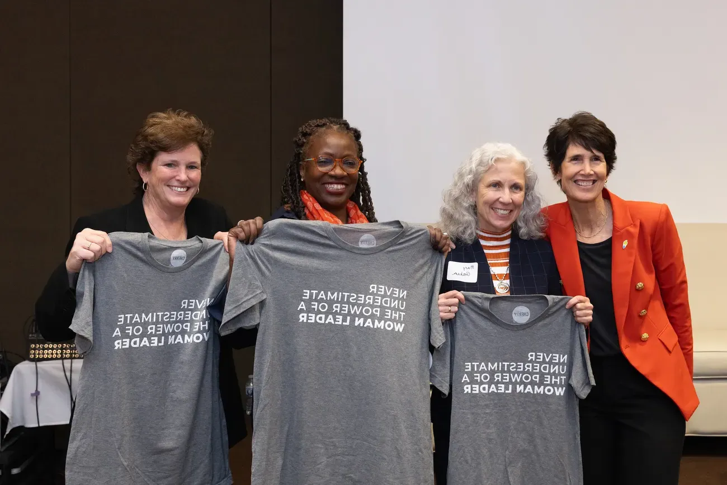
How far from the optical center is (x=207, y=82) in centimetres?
405

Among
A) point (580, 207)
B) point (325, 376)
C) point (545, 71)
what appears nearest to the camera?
point (325, 376)

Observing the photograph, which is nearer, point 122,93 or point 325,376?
point 325,376

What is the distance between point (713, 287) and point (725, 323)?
24cm

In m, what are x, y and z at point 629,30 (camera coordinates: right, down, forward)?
(1.69, -1.35, 3.71)

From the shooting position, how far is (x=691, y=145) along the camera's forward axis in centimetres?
384

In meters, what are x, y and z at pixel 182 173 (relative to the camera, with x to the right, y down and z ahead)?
(-0.63, -0.24, 2.02)

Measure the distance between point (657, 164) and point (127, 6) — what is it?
12.3 feet

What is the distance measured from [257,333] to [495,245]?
2.94ft

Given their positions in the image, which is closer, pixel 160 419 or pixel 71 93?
pixel 160 419

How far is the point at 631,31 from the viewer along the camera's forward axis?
12.2 feet

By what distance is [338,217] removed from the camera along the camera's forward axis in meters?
2.11

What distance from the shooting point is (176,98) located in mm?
4062

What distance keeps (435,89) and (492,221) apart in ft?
6.18

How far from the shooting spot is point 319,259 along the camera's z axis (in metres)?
1.80

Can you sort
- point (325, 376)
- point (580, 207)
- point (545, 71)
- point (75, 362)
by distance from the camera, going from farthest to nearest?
point (545, 71) > point (75, 362) > point (580, 207) > point (325, 376)

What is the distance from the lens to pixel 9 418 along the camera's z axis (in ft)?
9.36

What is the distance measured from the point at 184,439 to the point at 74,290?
1.91 ft

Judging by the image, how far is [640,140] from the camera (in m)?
3.81

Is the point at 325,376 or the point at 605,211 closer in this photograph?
the point at 325,376

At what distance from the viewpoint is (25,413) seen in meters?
2.91

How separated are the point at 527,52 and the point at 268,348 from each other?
282 cm

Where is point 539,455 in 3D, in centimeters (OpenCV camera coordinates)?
(58, 70, 191)
